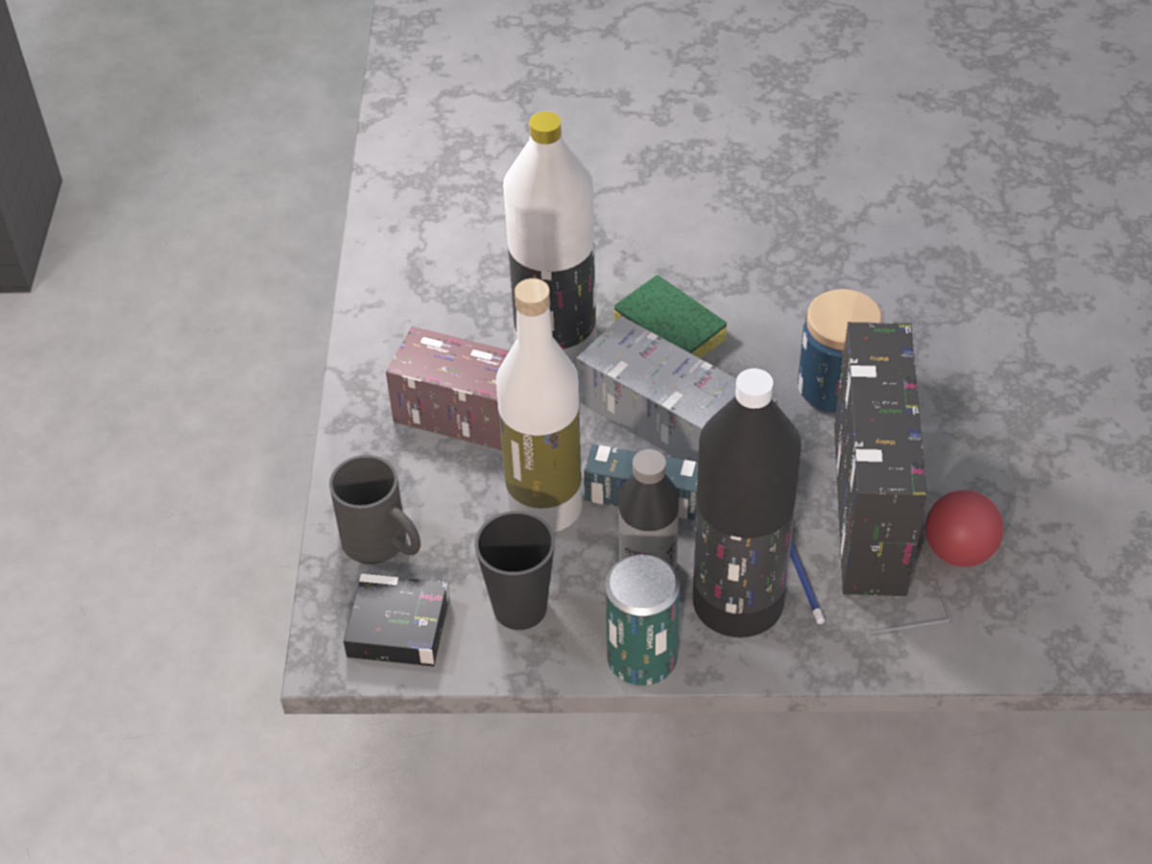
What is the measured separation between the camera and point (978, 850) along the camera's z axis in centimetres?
227.1

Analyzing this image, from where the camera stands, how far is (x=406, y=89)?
2.254 m

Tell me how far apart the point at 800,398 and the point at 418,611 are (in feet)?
1.565

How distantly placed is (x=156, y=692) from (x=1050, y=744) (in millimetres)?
1189

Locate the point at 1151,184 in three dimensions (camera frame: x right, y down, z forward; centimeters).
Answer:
(66.7, -28.7, 210.8)

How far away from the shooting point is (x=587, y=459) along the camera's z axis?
1.860m

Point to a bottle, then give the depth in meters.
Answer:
[554, 231], 1.778 meters

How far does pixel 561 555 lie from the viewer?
1.781m

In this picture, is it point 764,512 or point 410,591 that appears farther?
point 410,591

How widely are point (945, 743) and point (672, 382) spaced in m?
0.802

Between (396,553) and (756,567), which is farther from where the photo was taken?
(396,553)

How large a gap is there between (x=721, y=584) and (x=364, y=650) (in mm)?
338

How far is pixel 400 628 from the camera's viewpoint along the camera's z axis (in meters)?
1.696

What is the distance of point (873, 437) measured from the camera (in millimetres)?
1665

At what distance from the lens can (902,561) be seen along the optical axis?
1.696m

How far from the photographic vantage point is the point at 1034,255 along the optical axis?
2.036 metres

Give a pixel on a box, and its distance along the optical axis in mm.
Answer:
(446, 386), 1824 mm

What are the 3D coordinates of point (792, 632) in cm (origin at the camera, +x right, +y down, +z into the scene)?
(20.4, 18.9, 171.6)

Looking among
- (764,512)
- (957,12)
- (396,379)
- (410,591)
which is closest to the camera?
(764,512)
